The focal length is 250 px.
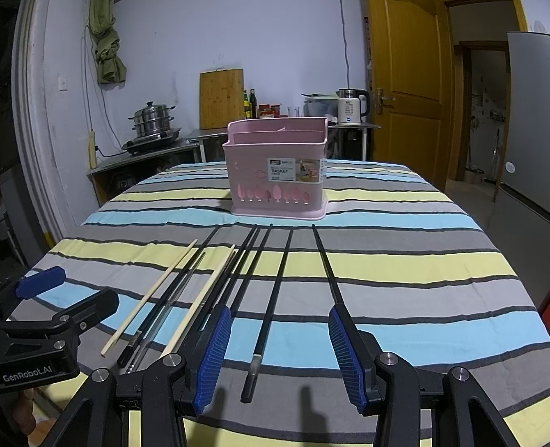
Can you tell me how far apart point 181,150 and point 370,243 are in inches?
50.12

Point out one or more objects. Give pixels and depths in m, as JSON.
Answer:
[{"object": "yellow door", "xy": [407, 74], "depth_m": 1.393}, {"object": "pink utensil basket", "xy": [277, 169], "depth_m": 0.340}]

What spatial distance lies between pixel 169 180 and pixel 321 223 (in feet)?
1.362

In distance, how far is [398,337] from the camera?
0.170 metres

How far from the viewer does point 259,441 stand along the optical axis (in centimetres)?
10.9

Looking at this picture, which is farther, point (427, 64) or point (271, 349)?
point (427, 64)

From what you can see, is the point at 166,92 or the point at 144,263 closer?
the point at 144,263

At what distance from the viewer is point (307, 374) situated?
0.153m

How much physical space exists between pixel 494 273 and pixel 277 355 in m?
0.262

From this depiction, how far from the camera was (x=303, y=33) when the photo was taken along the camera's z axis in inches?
58.70

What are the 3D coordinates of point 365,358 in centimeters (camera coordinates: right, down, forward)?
(3.0, 4.4, 7.2)

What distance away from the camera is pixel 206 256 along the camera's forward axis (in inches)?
11.50

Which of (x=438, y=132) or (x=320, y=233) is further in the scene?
(x=438, y=132)

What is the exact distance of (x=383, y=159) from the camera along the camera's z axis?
5.426 feet

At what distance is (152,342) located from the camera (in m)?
0.180

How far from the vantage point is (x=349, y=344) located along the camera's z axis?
82mm

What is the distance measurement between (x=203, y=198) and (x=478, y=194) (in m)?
3.231

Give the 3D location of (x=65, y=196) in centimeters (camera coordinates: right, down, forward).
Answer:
(-112.5, -18.1, 101.3)
